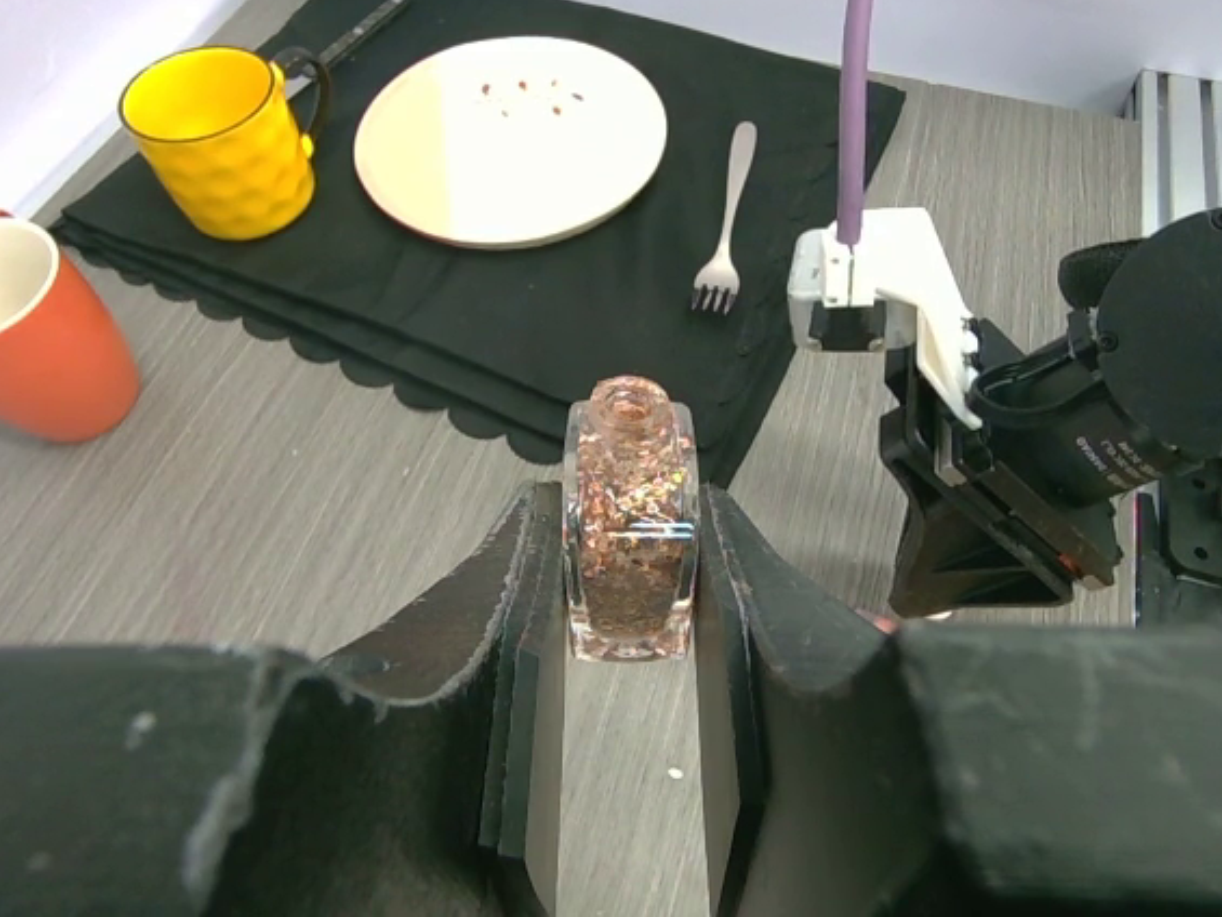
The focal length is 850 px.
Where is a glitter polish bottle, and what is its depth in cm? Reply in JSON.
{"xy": [632, 446], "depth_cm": 11.8}
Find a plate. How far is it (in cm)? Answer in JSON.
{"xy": [507, 143], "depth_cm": 57.7}
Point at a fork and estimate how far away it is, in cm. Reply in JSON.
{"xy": [719, 280], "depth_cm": 50.8}
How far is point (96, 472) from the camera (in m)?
0.45
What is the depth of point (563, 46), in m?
0.62
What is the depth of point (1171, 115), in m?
0.61
